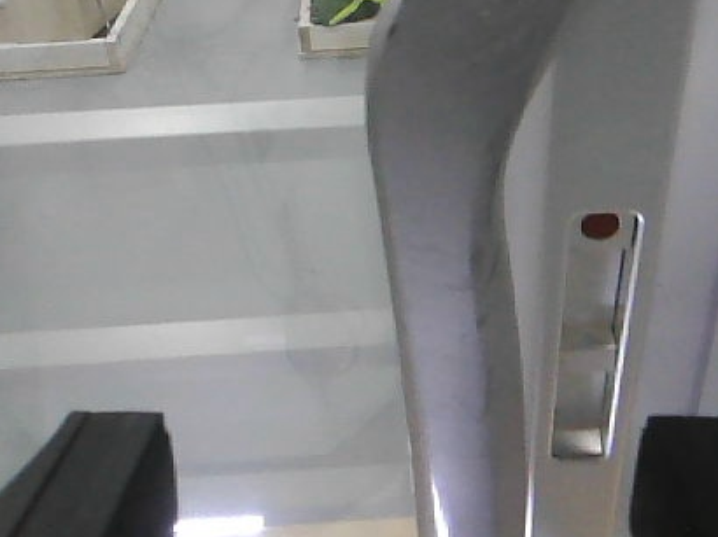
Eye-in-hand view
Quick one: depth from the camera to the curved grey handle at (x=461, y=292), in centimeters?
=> About 15.4 cm.
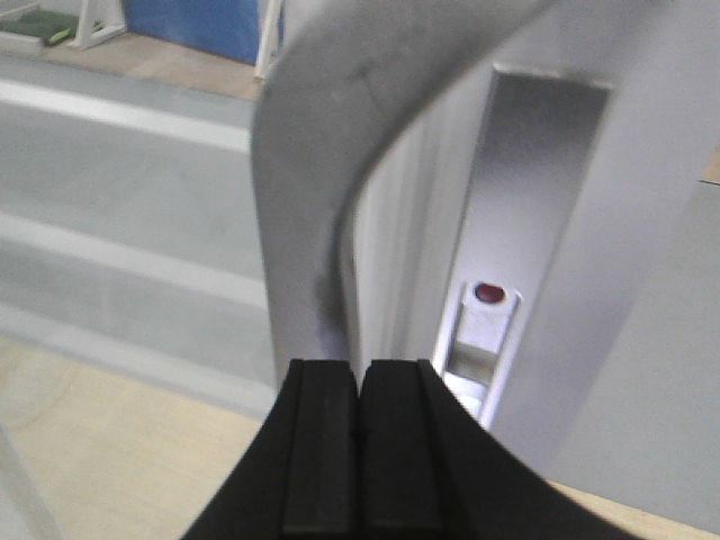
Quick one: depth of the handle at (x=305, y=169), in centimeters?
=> About 12.3 cm.
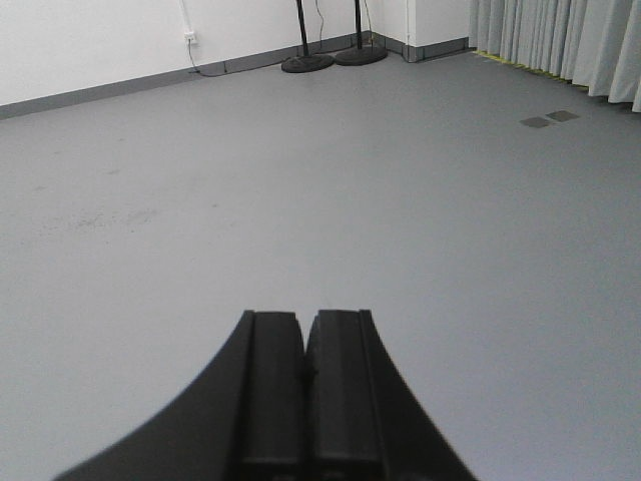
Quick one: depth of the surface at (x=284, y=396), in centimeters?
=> About 10.7 cm.
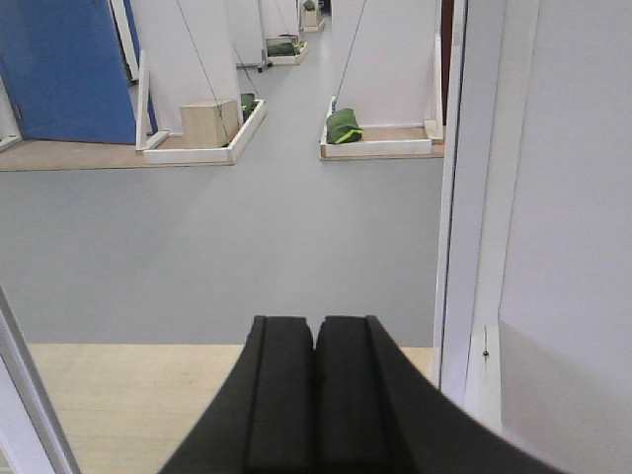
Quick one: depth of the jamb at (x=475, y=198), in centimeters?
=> About 52.5 cm.
